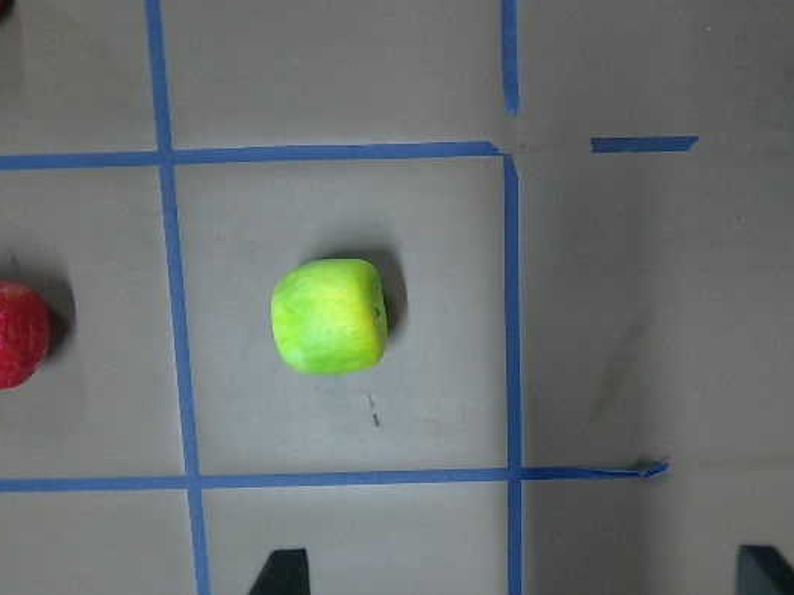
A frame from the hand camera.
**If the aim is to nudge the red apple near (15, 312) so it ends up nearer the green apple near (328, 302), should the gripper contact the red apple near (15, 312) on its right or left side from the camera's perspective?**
left

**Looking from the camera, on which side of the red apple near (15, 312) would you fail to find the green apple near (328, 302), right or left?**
left

